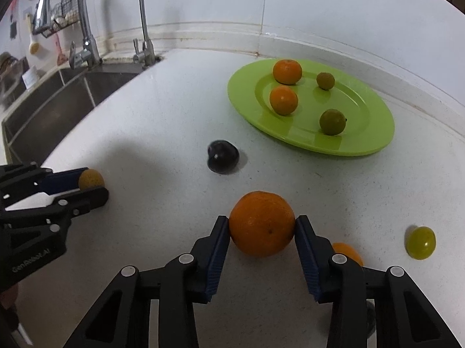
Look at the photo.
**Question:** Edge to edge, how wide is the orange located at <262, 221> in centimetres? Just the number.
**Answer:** 3.8

